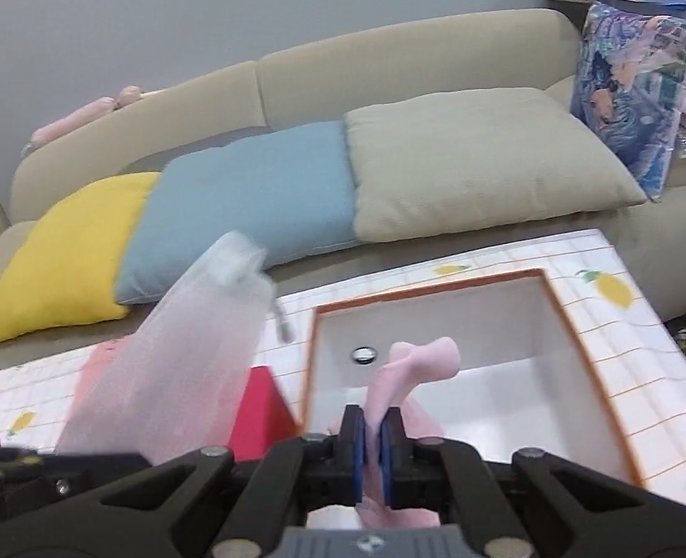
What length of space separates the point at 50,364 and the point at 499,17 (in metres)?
1.402

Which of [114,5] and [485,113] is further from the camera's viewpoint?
[114,5]

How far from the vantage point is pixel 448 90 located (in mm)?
1187

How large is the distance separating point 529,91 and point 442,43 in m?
0.438

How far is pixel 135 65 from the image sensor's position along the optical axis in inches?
51.45

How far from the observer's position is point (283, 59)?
1214mm

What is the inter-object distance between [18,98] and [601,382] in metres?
1.890

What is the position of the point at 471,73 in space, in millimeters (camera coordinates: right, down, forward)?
(349, -580, 1171)

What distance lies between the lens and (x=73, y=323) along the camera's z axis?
721 millimetres

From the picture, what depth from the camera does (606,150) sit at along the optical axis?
631 mm

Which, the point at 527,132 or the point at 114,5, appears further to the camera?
the point at 114,5

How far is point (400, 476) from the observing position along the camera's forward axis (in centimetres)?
9.3

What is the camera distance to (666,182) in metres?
0.661

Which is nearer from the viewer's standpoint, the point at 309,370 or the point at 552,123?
the point at 309,370

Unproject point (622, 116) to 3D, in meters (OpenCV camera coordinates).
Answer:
(0.488, -0.298, 0.679)

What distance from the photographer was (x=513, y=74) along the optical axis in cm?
116.7

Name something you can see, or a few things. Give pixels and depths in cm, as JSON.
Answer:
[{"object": "pink cloth", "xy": [412, 371], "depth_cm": 13.8}]

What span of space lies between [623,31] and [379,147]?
0.516 metres
